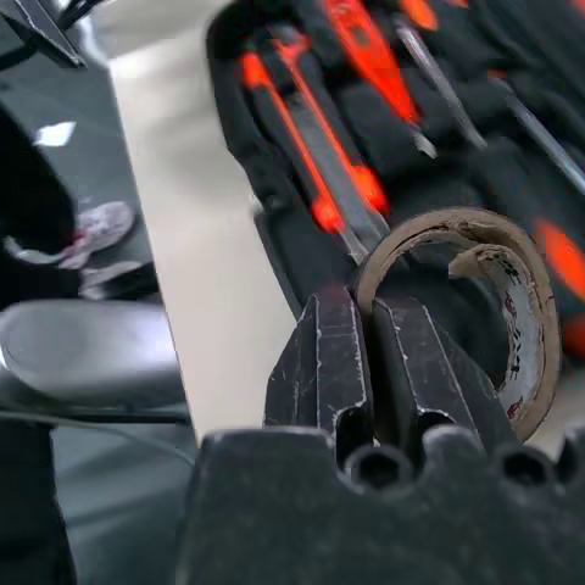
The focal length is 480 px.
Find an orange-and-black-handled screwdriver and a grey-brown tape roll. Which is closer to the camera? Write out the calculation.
Orange-and-black-handled screwdriver: pixel (365, 45), depth: about 23.6 cm
Grey-brown tape roll: pixel (497, 252), depth: about 12.0 cm
Comparison: 12.0 < 23.6
Closer to the camera: grey-brown tape roll
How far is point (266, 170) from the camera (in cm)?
21.3
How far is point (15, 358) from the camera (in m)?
0.354
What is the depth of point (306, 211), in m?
0.202
